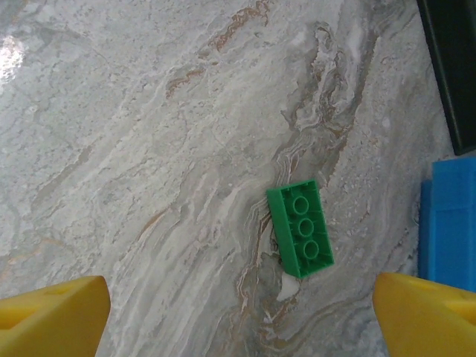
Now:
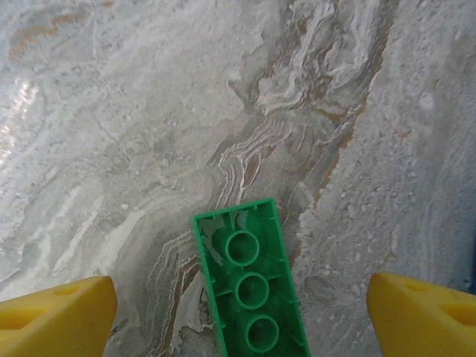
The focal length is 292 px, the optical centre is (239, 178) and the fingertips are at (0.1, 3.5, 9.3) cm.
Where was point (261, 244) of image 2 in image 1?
[307, 204]
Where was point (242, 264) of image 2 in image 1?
[301, 213]
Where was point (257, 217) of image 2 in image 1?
[302, 190]
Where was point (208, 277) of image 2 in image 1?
[286, 220]
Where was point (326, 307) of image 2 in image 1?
[334, 242]
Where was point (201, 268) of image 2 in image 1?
[273, 218]
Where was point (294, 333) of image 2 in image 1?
[324, 250]
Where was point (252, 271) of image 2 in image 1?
[306, 217]
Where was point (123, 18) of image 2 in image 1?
[223, 72]
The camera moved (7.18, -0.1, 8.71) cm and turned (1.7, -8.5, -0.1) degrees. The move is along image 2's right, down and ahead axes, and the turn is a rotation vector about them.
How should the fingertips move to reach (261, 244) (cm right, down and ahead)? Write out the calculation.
Match in image 1: (307, 204)
Lens distortion: small
Corrected for the turn = (307, 204) rotated by (-1.7, 8.5, 0.1) degrees = (355, 214)
Disparity in x = 355 − 261 = 94 px
Pixels from centre = 355 − 239 = 116 px
Depth = (focal length × move right − pixels from centre × move ahead) / disparity = (292 × 7.18 − 116 × 8.71) / 94 = (2096.56 − 1010.36) / 94 = 1086.2 / 94 = 11.6 cm
Right of the camera = (x − centre x) × depth / focal length = (261 − 239) × 11.6 / 292 = 0.9 cm
Down from the camera = (y − centre y) × depth / focal length = (244 − 178) × 11.6 / 292 = 2.6 cm
From the fingertips = (right, down, depth) − fingertips = (0.9, 2.6, 11.6) − (0.1, 3.5, 9.3) = (0.8, -0.9, 2.3) cm
If I closed now, would that point be between the fingertips? no
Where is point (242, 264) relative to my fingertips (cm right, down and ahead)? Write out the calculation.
Match in image 1: (301, 213)
Lens distortion: small
Corrected for the turn = (301, 213) rotated by (-1.7, 8.5, 0.1) degrees = (348, 224)
Disparity in x = 348 − 242 = 106 px
Pixels from centre = 348 − 239 = 109 px
Depth = (focal length × move right − pixels from centre × move ahead) / disparity = (292 × 7.18 − 109 × 8.71) / 106 = (2096.56 − 949.39) / 106 = 1147.17 / 106 = 10.8 cm
Right of the camera = (x − centre x) × depth / focal length = (242 − 239) × 10.8 / 292 = 0.1 cm
Down from the camera = (y − centre y) × depth / focal length = (264 − 178) × 10.8 / 292 = 3.2 cm
From the fingertips = (right, down, depth) − fingertips = (0.1, 3.2, 10.8) − (0.1, 3.5, 9.3) = (0.0, -0.3, 1.5) cm
If I closed now, would that point be between the fingertips? maybe
